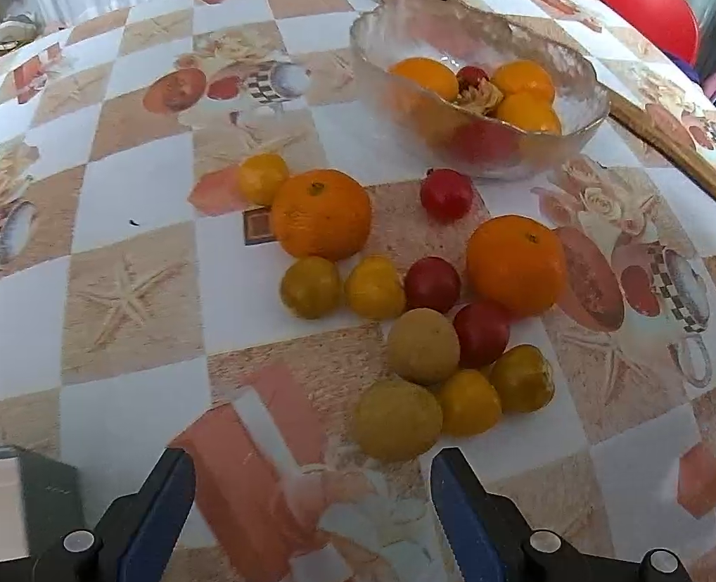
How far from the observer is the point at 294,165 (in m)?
0.20

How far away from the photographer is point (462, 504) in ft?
0.29

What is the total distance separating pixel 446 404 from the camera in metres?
0.13

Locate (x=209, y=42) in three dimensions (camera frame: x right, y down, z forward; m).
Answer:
(-0.100, -0.184, 0.265)

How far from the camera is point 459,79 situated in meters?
0.21

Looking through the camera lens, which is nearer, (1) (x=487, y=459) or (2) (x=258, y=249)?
(1) (x=487, y=459)

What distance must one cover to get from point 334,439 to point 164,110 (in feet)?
0.68

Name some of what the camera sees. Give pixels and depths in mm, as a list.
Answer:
- tabletop (140, 290): 159 mm
- table (112, 311): 154 mm

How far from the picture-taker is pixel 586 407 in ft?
0.47

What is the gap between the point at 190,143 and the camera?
204mm

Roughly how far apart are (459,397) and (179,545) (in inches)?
3.97

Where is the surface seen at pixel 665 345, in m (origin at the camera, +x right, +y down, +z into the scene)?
(0.139, 0.019, 0.158)

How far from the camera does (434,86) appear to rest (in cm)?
18.8

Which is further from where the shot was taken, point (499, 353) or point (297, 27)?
point (297, 27)

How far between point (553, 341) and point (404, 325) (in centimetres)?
6.5

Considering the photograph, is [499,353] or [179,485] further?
[499,353]

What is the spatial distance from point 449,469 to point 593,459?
7.3 centimetres

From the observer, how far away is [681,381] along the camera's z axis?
0.491ft
